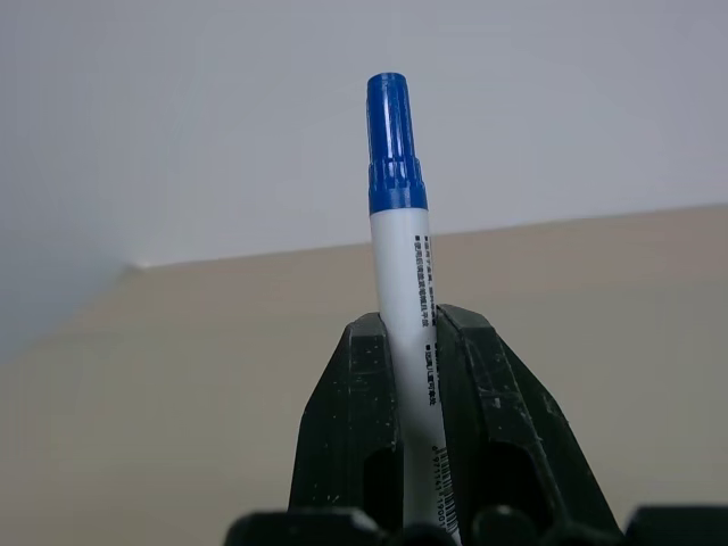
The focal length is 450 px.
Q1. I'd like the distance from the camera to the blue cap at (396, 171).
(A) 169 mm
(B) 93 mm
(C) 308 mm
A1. B

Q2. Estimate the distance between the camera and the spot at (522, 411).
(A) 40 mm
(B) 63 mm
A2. B

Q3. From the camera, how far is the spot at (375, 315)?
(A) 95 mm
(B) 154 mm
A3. A

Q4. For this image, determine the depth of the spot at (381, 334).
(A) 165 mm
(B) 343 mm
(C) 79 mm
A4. C

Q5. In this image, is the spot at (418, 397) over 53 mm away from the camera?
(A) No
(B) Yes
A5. B

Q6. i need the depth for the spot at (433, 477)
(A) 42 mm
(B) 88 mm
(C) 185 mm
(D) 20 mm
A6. B

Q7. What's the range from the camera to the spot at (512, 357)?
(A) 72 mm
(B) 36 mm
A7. A

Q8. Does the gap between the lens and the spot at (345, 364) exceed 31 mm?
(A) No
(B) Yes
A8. B

